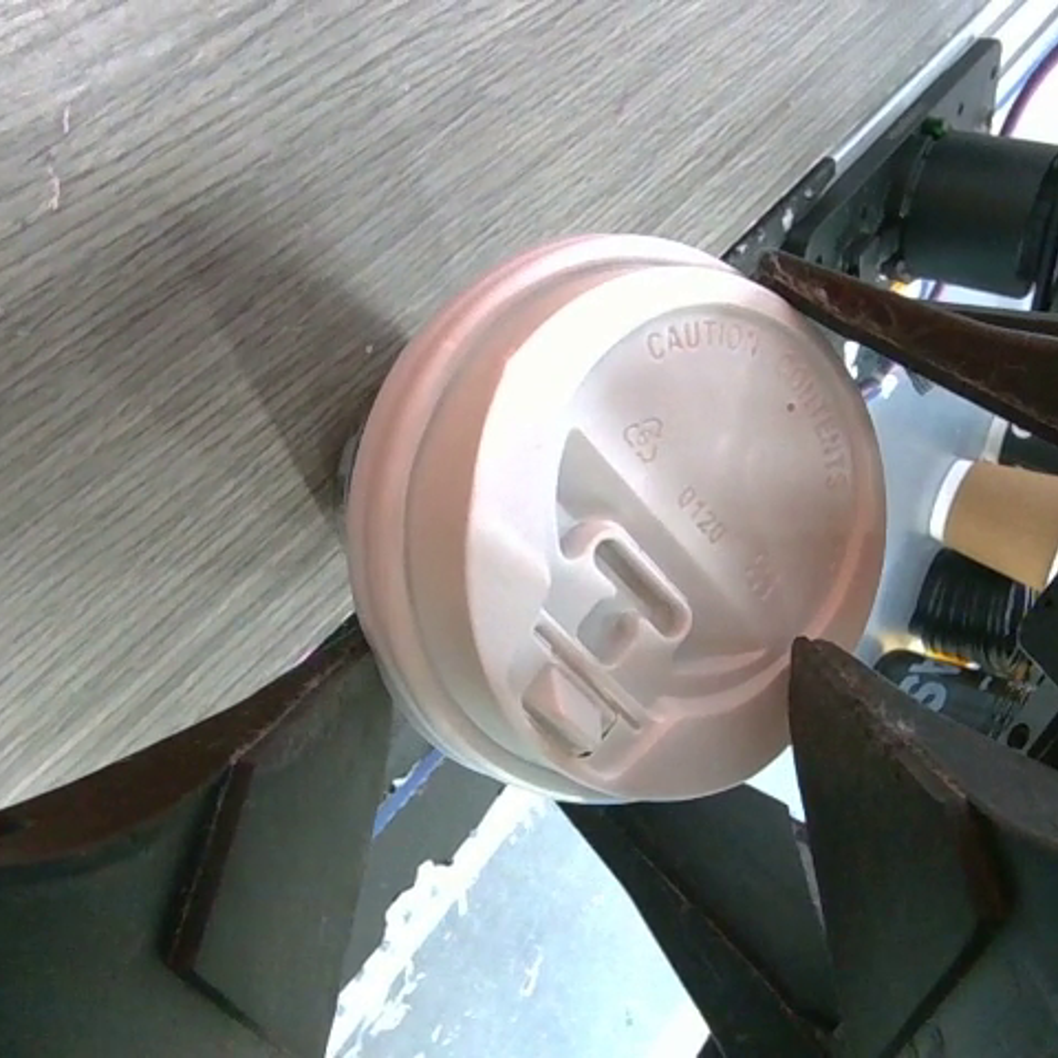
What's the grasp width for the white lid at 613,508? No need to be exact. Roughly 8 cm.
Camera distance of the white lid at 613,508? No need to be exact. Approximately 13 cm.
